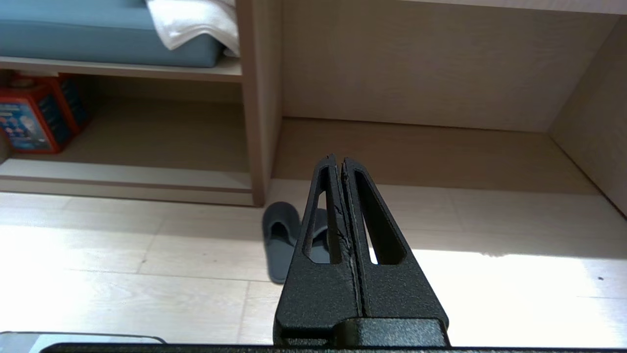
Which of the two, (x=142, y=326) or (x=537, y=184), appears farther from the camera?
(x=537, y=184)

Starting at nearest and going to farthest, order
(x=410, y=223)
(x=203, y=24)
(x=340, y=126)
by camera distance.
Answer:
(x=203, y=24) → (x=410, y=223) → (x=340, y=126)

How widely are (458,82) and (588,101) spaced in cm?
47.6

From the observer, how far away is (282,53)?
1152 millimetres

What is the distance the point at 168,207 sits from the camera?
967mm

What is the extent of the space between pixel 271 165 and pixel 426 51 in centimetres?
71.1

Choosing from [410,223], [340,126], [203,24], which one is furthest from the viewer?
[340,126]

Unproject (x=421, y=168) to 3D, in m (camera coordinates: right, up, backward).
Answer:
(0.386, 0.029, -1.157)

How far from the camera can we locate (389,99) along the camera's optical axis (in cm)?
130.3

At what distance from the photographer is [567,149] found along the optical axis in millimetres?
1265

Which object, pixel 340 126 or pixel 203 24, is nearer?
pixel 203 24

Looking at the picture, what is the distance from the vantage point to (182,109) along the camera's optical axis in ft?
4.038

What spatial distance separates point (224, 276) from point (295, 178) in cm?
41.0

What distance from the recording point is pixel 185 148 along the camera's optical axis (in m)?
1.057

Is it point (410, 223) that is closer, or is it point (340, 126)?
point (410, 223)

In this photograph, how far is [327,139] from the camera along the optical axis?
1.262 meters

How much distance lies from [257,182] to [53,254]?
56.5 cm

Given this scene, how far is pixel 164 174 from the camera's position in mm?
962

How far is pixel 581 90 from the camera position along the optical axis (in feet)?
3.951

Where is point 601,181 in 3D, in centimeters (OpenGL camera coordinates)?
(101.5, -1.8, -111.1)

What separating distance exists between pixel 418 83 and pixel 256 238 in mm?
865

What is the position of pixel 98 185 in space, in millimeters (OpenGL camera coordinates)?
(-651, -27, -939)

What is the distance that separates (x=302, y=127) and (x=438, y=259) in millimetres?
735
